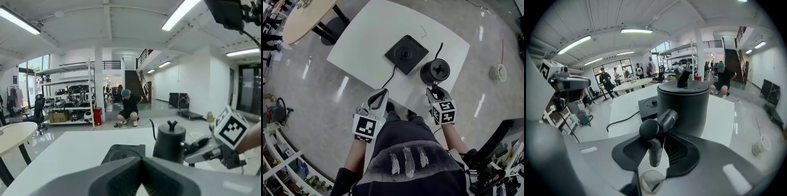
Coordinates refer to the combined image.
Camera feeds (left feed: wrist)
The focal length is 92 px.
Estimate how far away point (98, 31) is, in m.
2.07
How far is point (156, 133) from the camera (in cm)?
62.1
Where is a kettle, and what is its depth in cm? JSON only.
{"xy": [170, 142], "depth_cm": 27.6}
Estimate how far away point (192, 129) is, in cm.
235.9
